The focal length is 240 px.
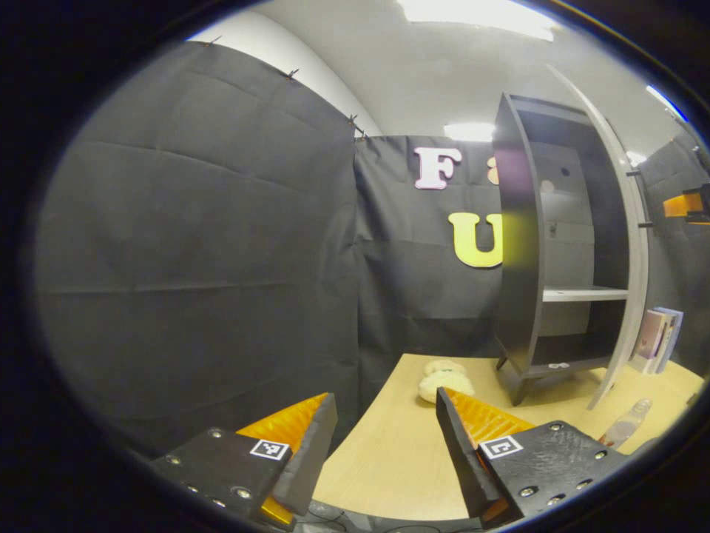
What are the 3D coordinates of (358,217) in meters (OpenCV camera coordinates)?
(0.015, -0.298, 1.239)

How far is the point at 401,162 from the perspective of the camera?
4.317 ft

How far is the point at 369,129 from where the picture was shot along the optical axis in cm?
258.4

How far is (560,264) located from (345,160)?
1.210 m

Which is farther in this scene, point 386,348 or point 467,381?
point 386,348

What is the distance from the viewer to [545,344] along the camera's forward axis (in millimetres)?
531

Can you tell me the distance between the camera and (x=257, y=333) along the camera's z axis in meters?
0.696

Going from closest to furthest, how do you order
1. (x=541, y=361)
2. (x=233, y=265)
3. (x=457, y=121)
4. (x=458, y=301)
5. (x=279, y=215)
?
1. (x=541, y=361)
2. (x=233, y=265)
3. (x=279, y=215)
4. (x=458, y=301)
5. (x=457, y=121)

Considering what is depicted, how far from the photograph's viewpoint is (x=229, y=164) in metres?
0.609

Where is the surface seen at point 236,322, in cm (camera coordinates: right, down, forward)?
(-36.2, 18.7, 63.3)

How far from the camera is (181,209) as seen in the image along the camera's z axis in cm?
48.0

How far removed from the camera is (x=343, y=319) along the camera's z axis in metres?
1.086

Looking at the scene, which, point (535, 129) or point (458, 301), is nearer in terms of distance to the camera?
point (535, 129)

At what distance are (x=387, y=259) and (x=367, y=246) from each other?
0.127 m

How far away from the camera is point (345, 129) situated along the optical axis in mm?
1249

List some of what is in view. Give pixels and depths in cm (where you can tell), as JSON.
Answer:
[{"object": "wooden table", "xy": [388, 451]}, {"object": "dark cabinet", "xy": [518, 251], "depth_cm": 55.3}, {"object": "clear bottle", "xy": [625, 424]}, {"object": "cream plush toy", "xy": [444, 379], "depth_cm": 52.5}]

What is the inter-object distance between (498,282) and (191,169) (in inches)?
53.50

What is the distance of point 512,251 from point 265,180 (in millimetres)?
868
